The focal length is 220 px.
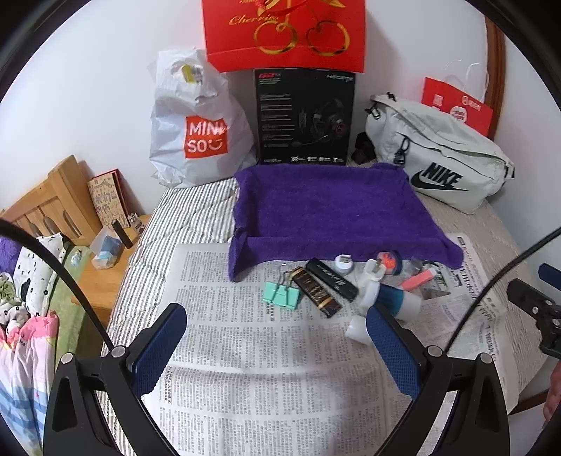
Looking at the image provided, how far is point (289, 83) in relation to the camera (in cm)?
34.0

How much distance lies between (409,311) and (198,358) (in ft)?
0.821

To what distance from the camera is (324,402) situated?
17.1cm

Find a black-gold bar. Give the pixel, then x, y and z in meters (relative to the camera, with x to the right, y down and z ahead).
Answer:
[317,292], at (0.050, 0.060, 0.258)

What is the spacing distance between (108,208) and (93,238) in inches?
5.37

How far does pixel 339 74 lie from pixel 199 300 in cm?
47.5

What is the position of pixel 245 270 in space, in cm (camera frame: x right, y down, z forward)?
(-4.4, 3.8, 29.4)

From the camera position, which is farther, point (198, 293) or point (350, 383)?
point (198, 293)

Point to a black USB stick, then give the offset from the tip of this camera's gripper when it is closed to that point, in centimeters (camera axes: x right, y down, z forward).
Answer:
(331, 279), offset (7.1, 1.2, 13.9)

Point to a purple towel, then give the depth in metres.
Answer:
(329, 207), 0.371 metres

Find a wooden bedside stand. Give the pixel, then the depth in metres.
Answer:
(106, 273), 0.501 metres

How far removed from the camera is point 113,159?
52.2cm

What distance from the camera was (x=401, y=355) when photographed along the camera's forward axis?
2.69 inches

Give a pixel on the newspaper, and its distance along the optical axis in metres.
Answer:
[266,350], 0.217 metres

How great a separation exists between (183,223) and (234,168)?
166 millimetres

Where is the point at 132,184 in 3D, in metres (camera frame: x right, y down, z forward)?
(-0.500, -0.205, 0.600)

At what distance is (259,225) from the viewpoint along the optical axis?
1.144 feet

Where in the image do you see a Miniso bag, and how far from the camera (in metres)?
[196, 126], 0.341 metres

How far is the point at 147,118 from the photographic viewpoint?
0.451m

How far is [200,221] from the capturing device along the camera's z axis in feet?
1.213

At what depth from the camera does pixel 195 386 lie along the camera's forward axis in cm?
18.4

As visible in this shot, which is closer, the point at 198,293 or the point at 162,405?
the point at 162,405

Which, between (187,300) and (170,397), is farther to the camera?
(187,300)
